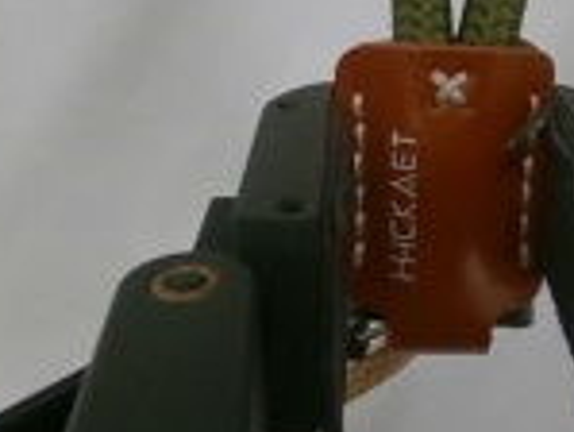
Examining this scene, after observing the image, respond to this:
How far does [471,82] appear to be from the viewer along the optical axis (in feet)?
0.31

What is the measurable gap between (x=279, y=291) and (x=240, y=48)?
0.16 m

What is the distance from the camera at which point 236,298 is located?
0.08m

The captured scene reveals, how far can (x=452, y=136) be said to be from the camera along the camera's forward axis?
0.318 ft

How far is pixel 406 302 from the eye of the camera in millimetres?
104

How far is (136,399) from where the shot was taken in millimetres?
65

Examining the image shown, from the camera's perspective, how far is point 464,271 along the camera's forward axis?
10.1cm

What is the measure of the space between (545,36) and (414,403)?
0.11 m

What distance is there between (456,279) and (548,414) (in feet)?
0.47

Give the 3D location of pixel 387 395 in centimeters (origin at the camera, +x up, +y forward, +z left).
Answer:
(-4.8, 22.8, -2.8)

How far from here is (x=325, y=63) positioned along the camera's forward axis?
231 mm

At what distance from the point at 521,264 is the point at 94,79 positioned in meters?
0.16

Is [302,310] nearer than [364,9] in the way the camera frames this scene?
Yes

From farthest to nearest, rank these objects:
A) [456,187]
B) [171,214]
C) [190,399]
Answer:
[171,214]
[456,187]
[190,399]

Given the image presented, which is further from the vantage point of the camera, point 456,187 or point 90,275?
point 90,275

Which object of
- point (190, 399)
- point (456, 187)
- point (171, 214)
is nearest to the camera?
point (190, 399)

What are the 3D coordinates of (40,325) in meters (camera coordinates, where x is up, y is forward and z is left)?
(-0.028, 0.230, 0.064)

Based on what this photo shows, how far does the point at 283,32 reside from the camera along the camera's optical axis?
0.23 metres

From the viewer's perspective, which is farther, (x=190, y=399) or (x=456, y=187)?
(x=456, y=187)

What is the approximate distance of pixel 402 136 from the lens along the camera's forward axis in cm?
9.8

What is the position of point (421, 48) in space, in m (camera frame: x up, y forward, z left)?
(0.019, 0.095, -0.016)

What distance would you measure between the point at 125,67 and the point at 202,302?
0.17 meters
